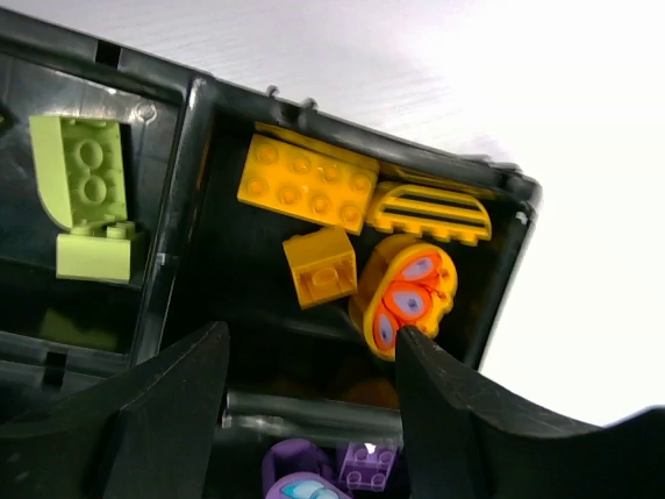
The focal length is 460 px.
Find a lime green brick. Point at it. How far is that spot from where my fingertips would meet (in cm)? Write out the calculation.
Where the fingertips would meet: pixel (308, 333), depth ≈ 14.9 cm
Lime green brick: pixel (78, 158), depth ≈ 19.7 cm
Ahead = object depth − fingertip depth = 19.7 − 14.9 = 4.8 cm
Right of the fingertips ≈ -10.3 cm
Down from the fingertips ≈ -7.1 cm
Straight-line distance = √(ahead² + right² + down²) = √(4.8² + (-10.3)² + (-7.1)²) = 13.4 cm
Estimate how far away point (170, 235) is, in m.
0.16
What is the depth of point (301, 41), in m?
0.23
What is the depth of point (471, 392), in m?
0.09
